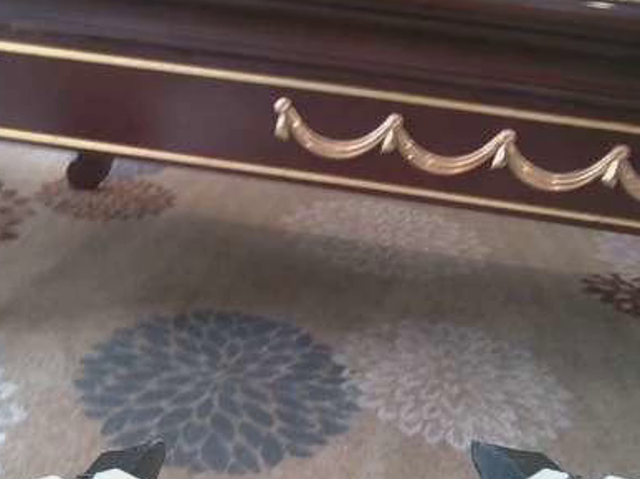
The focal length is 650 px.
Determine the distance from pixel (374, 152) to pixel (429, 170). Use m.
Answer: Pixel (374, 152) and pixel (429, 170) are 0.058 m apart.
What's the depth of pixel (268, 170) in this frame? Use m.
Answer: The z-distance from the camera to pixel (268, 170) is 0.688 m.
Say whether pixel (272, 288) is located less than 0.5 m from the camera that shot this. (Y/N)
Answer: N
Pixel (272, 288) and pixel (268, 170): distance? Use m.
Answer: Straight-line distance, pixel (272, 288) to pixel (268, 170): 0.472 m.
